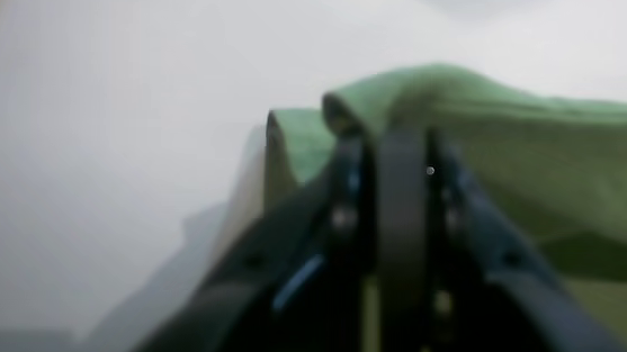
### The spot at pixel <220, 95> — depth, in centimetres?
roughly 22.6 cm

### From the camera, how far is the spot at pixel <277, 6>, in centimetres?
roughly 22.8 cm

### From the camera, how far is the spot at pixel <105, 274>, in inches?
roughly 8.8 in

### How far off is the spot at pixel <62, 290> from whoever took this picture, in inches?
roughly 8.8 in

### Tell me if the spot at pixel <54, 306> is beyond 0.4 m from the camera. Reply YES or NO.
NO

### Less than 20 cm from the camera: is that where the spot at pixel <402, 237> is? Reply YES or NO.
YES

